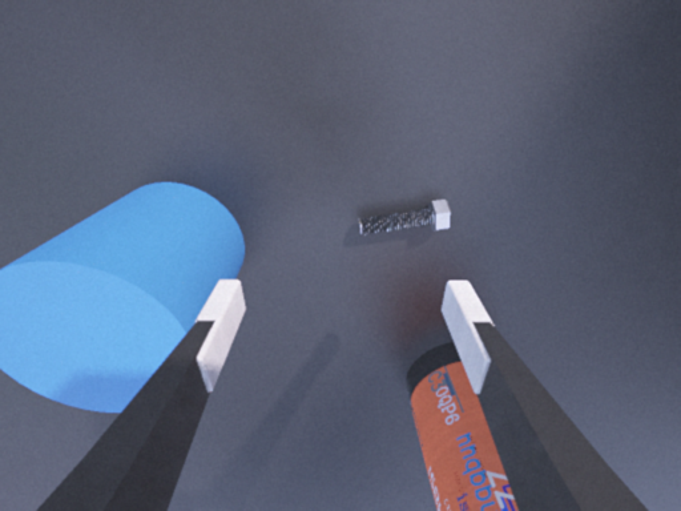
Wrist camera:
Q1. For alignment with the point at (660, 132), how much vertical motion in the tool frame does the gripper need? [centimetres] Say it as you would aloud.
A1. Up: four centimetres.

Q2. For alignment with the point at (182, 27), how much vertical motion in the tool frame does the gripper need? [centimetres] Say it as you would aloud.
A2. Up: eight centimetres.

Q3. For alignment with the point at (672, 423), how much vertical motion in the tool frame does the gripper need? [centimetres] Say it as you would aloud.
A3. Down: sixteen centimetres.

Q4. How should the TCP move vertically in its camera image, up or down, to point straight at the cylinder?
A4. Up.

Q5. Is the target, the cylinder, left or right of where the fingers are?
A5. Left.

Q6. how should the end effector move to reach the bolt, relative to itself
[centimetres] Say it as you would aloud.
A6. Right: four centimetres / up: one centimetre / forward: five centimetres.

